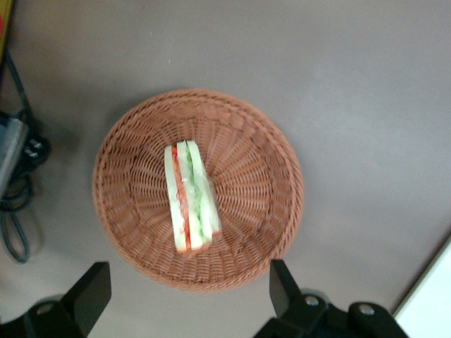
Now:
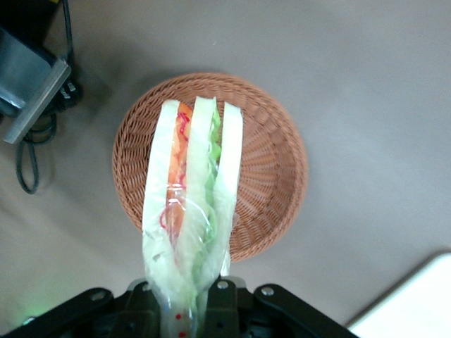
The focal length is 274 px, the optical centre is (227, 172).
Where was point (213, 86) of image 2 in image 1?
[178, 104]
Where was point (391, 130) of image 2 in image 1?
[376, 100]
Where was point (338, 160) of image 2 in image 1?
[330, 146]
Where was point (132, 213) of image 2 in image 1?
[130, 259]
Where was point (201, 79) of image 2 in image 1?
[163, 100]
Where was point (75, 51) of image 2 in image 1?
[32, 106]
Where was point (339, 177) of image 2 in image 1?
[336, 164]
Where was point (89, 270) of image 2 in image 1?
[104, 327]
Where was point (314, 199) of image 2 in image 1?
[317, 193]
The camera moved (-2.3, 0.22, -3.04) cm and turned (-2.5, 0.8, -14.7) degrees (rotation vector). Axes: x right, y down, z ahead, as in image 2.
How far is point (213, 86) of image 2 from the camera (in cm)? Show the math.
Same point in image 1: (178, 104)
Lens distortion: small
With the camera's turn undone = (178, 104) rotated by (2.5, -0.8, 14.7) degrees = (194, 80)
Parallax in x = 194 − 213 = -19 px
Pixels from centre = 194 − 227 = -33 px
Depth = (focal length × move right − pixels from centre × move ahead) ÷ parallax = (274 × (-2.3) − (-33) × (-3.04)) ÷ (-19) = (-630.2 − 100.32) ÷ (-19) = -730.52 ÷ (-19) = 38.4 cm
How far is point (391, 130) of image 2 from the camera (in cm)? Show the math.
Same point in image 1: (376, 100)
Lens distortion: small
With the camera's turn undone = (376, 100) rotated by (2.5, -0.8, 14.7) degrees = (387, 128)
Parallax in x = 387 − 391 = -4 px, too small to triangulate
Estimated depth ≈ 41.3 cm
